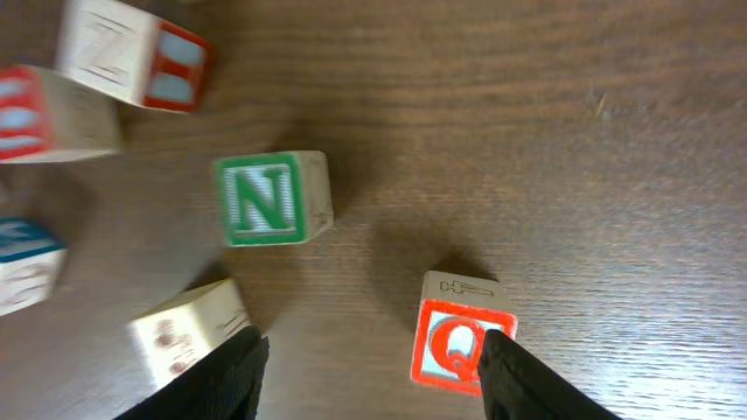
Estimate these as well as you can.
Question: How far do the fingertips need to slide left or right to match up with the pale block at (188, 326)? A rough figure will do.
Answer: Left by 66 millimetres

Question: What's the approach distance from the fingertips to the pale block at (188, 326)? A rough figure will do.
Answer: 35 millimetres

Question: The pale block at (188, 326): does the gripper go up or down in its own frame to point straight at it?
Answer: Down

